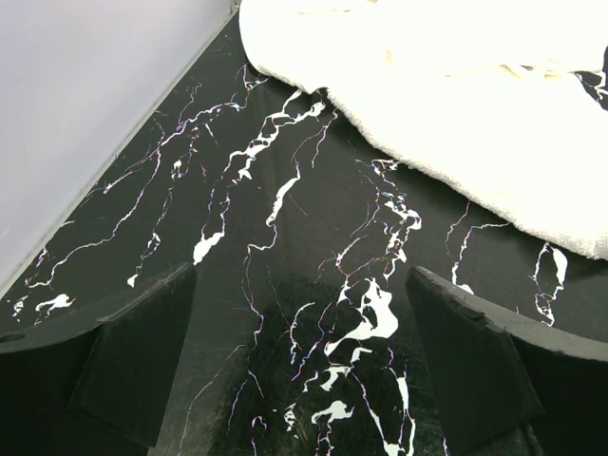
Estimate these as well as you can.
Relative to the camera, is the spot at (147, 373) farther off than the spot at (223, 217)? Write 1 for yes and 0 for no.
0
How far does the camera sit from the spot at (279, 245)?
26.0cm
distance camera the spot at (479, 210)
27.1cm
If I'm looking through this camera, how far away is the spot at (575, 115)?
29.0cm
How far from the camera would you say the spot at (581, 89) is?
31.5cm
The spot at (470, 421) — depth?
9.4cm
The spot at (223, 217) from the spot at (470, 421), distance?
21.5cm
